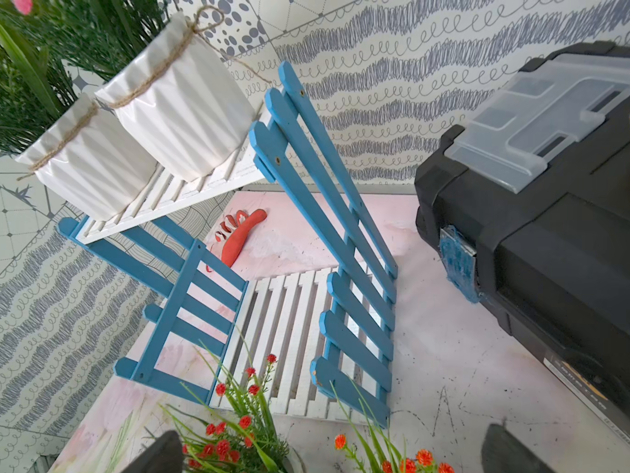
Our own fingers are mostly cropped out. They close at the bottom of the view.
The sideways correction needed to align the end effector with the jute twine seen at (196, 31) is 99 mm to the left.
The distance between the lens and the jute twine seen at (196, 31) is 224 mm.
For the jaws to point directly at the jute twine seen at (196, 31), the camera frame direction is up.
